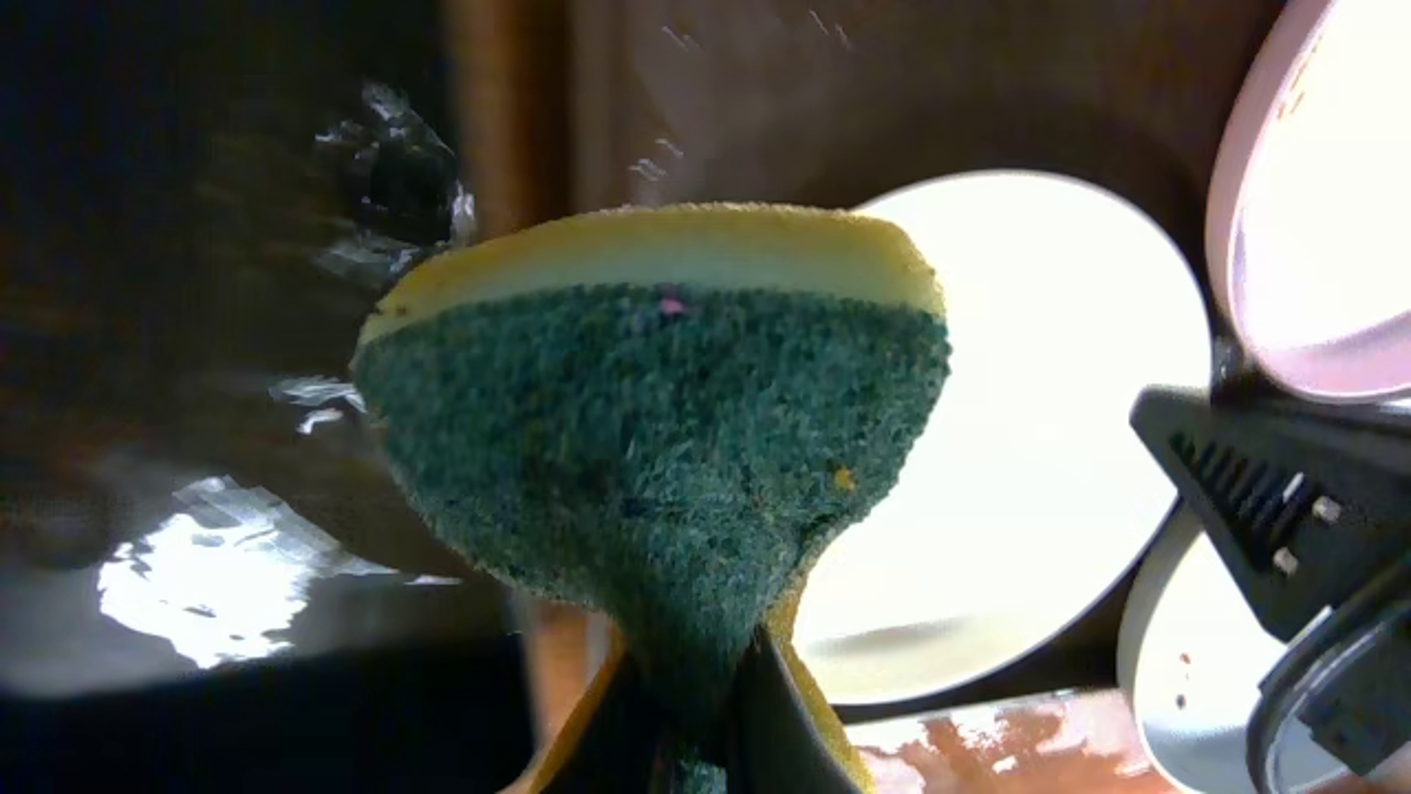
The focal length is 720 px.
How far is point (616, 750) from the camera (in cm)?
6.5
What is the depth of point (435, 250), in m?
0.180
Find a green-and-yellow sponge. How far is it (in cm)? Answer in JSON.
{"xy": [649, 376], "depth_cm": 6.6}
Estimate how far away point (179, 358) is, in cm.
17.7
